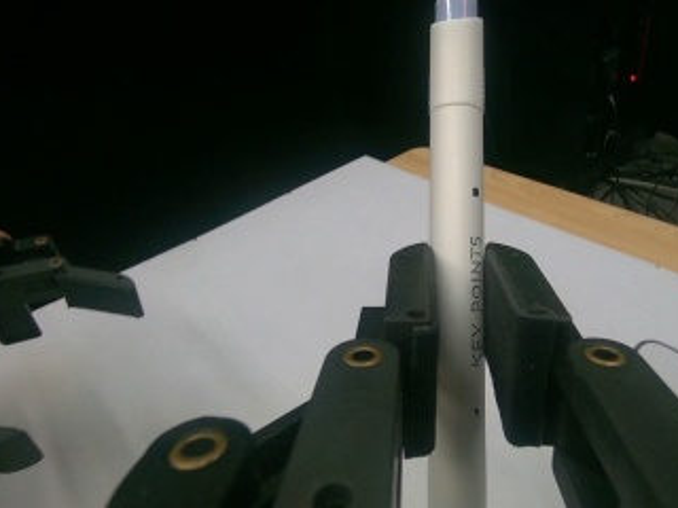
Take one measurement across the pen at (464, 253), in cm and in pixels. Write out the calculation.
Real span: about 1.1 cm
Endpoints: (433, 253), (484, 253)
Span in the image = 484 - 433 = 51 px
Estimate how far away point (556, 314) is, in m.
0.073
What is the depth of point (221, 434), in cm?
5.5
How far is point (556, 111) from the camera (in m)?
1.519
